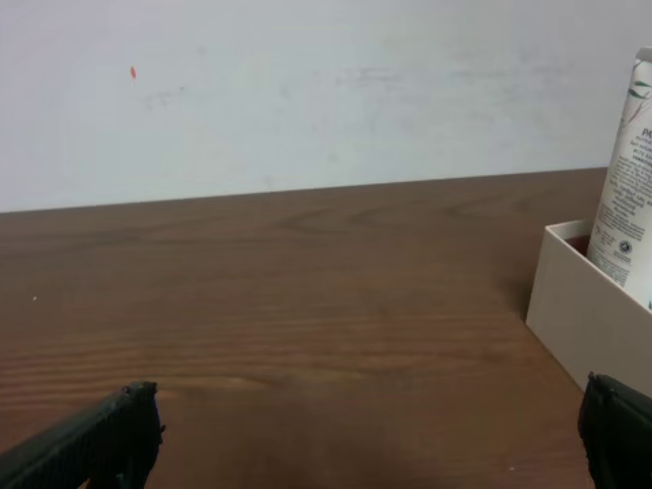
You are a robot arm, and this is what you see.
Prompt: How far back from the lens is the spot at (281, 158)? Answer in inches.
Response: 24

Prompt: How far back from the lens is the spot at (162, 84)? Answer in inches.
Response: 22

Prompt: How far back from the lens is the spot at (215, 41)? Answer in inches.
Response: 21

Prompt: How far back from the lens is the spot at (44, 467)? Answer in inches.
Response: 3

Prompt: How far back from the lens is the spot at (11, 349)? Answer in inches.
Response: 15

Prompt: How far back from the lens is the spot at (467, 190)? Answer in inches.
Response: 23

